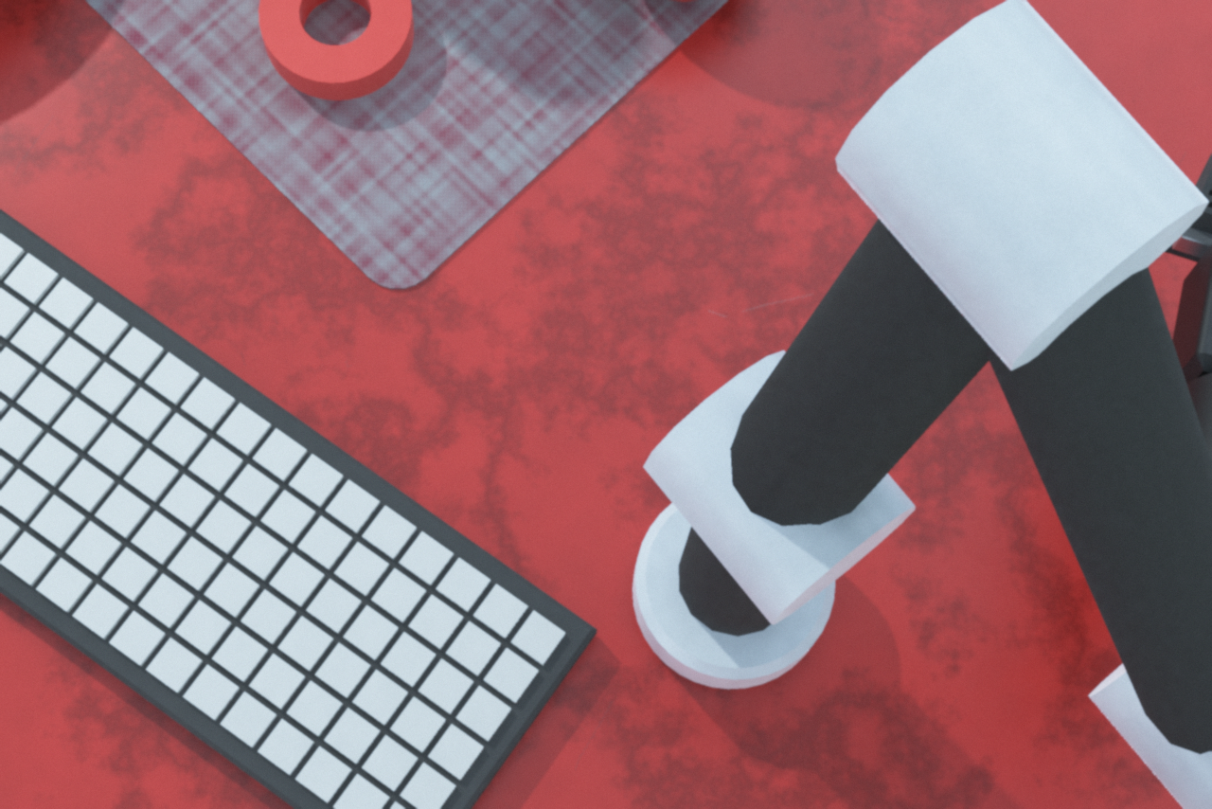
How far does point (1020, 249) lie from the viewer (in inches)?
19.51

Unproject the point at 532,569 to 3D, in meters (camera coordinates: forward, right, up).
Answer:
(0.891, -0.031, -0.070)

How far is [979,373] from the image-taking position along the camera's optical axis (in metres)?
0.920

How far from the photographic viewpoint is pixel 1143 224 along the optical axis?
491 mm

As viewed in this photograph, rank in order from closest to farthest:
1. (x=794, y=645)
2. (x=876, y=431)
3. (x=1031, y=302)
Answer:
(x=1031, y=302), (x=876, y=431), (x=794, y=645)

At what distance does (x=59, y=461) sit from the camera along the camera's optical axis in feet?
2.887

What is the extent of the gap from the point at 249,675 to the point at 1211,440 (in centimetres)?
38.9

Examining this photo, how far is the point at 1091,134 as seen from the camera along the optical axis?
1.633 feet

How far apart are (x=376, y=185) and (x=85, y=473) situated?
179 mm

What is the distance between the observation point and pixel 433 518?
2.892 feet

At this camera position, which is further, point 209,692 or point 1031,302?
point 209,692

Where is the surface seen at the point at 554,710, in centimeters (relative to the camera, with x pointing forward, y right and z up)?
(87.5, -2.1, -12.6)

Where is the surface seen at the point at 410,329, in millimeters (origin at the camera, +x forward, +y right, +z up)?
(918, -85, 33)

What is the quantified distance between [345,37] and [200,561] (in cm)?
24.9

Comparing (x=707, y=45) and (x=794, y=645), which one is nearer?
(x=794, y=645)

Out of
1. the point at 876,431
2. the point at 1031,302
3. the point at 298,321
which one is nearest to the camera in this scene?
the point at 1031,302

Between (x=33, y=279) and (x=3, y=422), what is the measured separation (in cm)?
6.3

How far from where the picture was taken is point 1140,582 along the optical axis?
625mm

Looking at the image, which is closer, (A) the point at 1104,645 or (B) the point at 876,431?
(B) the point at 876,431

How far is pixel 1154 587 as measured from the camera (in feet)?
2.055

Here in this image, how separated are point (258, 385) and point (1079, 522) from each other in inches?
16.40

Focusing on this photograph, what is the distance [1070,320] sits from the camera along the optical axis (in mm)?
523

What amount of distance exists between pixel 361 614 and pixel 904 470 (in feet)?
0.785
